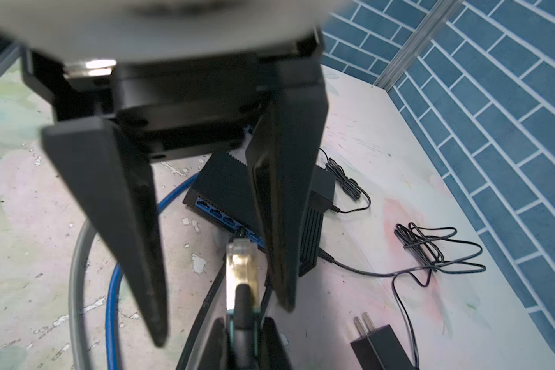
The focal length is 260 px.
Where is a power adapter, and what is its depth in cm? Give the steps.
Location: (386, 356)
Edges: (362, 369), (403, 349)
Apparent size = sqrt((403 - 362)^2 + (369 - 349)^2) = 46 px
Real size ≈ 4.0 cm
Depth = focal length * real size / apparent size = 260 * 4.0 / 46 = 22.6 cm
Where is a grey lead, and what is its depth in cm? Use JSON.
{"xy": [76, 281], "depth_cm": 19.9}
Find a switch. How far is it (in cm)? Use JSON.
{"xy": [220, 182], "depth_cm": 26.6}
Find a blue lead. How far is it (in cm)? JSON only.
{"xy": [112, 300], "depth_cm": 19.5}
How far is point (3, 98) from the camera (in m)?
0.268
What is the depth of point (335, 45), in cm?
68.3
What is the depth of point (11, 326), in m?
0.171
